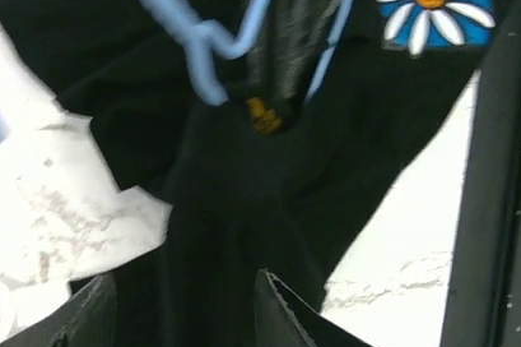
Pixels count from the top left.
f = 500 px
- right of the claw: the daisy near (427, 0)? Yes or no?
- Yes.
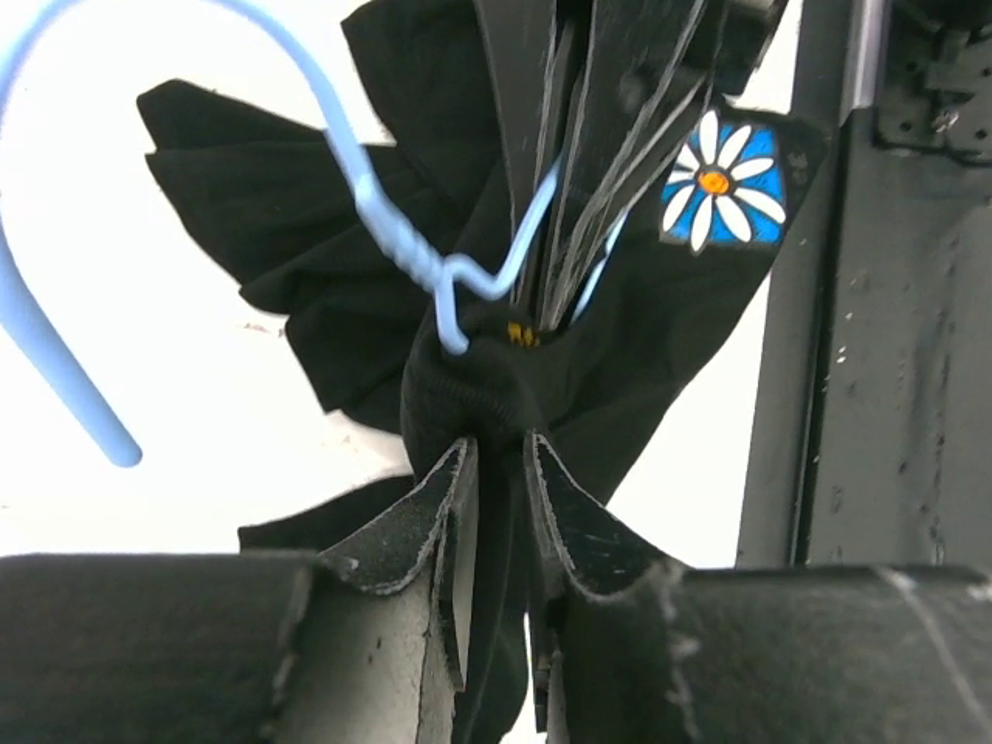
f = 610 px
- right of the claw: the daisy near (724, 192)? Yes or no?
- Yes.
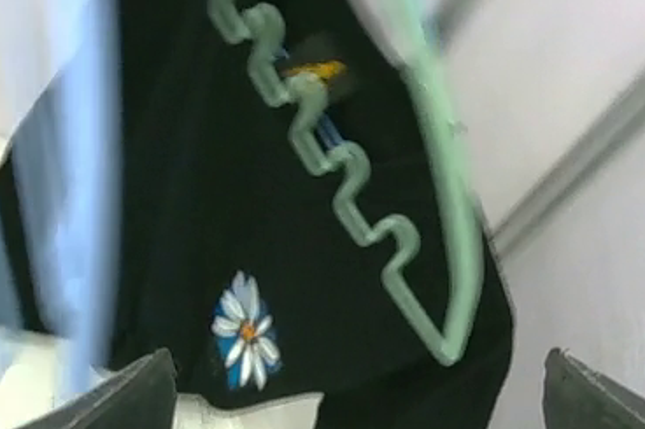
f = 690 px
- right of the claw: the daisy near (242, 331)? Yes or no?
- No.
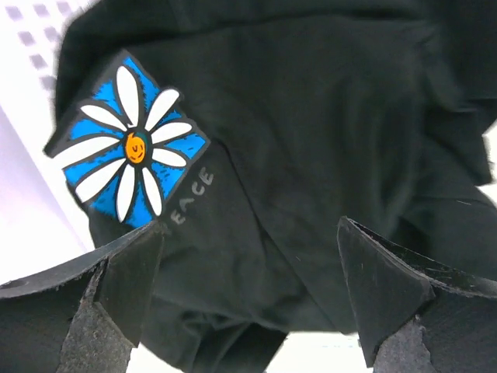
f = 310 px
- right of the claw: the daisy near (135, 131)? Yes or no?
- No.
